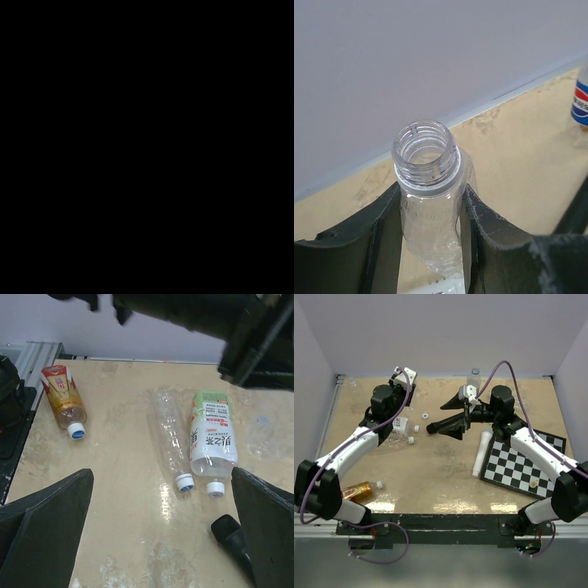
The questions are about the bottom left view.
Q1. Guess how far the amber bottle seen at (61, 395) is from the lens. [centimetres] Just the number.
A1. 48.3

Q2. Is the labelled bottle seen at (211, 438) positioned to the left or right of the gripper in this frame?
A2. right

Q3. Is the tool tip left of the amber bottle seen at (61, 395)?
A3. No.

Q4. teleop check: sideways distance from claw to the white-and-blue cap seen at (182, 482), in centimetres? Just the number. Positive means right.
A4. 3.5

Q5. What forward distance along the tool axis separates the fingertips from the white cap seen at (215, 489), in centimetres? Just the number.
A5. 11.8

